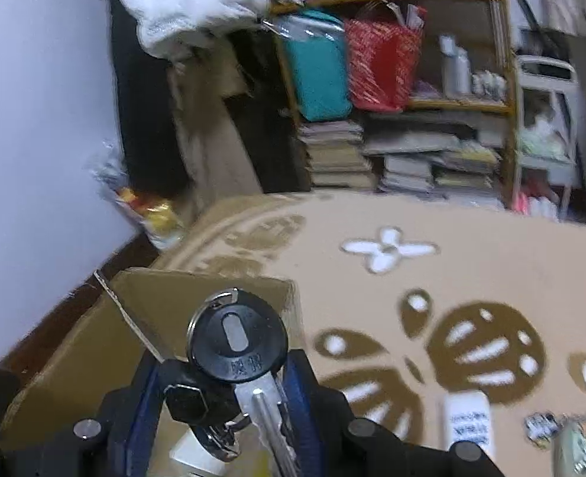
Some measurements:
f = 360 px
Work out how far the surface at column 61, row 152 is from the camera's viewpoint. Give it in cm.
97.2 cm
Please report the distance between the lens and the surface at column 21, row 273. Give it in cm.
89.6 cm
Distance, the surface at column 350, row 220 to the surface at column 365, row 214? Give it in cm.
2.6 cm
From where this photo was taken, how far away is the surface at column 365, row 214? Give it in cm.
51.1 cm
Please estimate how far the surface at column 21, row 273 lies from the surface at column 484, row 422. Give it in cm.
119.0 cm
